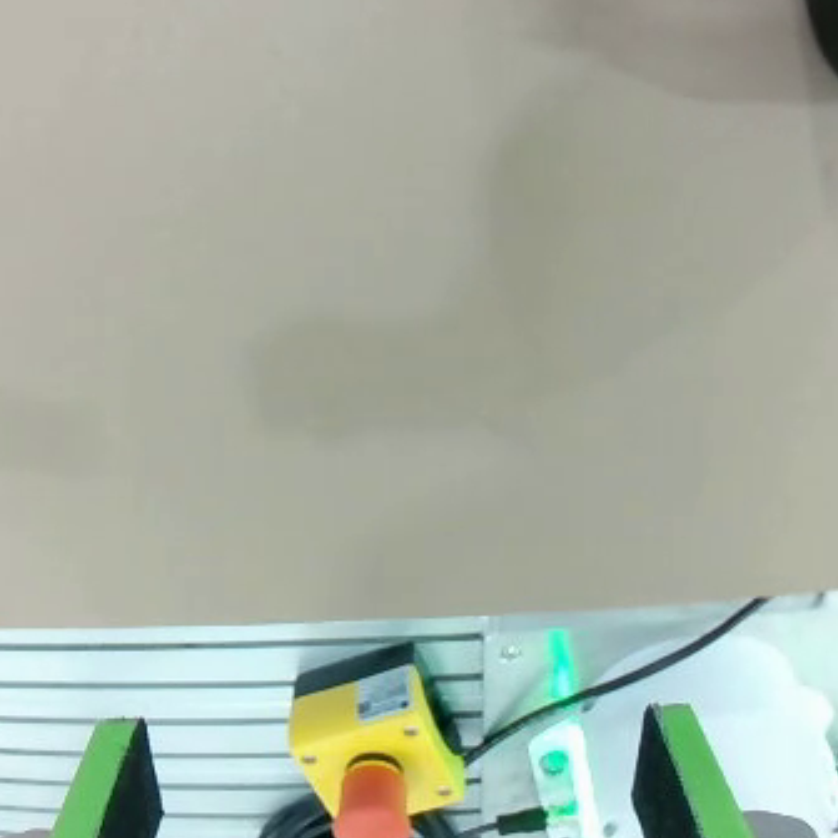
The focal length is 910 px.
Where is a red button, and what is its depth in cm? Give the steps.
Pixel: (370, 824)
Endpoints: (340, 809), (405, 809)
Apparent span = 405 − 340 = 65 px
True span ≈ 3.2 cm
Distance from the camera = focal length × true span ÷ apparent span = 910 × 3.2 ÷ 65 = 44.8 cm
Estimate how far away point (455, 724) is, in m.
0.512
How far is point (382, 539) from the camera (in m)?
0.292
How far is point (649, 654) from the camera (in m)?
0.462
